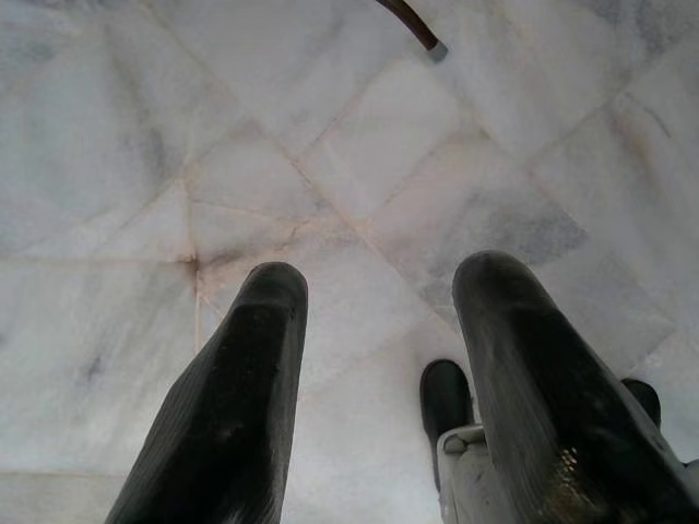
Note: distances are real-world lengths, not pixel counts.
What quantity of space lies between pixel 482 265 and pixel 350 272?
57.1cm

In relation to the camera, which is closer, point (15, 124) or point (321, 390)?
point (321, 390)

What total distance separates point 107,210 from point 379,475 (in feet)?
1.907

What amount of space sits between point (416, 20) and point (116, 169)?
0.518 meters

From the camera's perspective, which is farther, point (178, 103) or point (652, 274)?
point (178, 103)

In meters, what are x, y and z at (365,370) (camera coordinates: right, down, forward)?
(0.017, 0.156, 0.652)

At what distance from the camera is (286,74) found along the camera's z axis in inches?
28.00

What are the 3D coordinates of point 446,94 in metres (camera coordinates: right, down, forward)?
(0.144, -0.265, 0.692)

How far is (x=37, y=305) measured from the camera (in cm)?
68.9

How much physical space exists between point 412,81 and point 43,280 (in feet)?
2.163

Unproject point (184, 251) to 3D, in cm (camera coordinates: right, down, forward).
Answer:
(-26.3, -1.9, 68.5)

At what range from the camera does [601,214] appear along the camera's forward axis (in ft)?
2.166

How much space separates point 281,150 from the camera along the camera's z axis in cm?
69.7

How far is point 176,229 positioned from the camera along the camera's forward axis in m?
0.690

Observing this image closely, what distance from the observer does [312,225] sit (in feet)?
2.231

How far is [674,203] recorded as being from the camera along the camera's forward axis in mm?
659

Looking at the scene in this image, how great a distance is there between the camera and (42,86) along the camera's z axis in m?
0.749

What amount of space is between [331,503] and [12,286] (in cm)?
59.5

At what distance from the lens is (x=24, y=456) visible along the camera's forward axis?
66.7 centimetres

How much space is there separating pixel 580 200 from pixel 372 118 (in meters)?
0.338
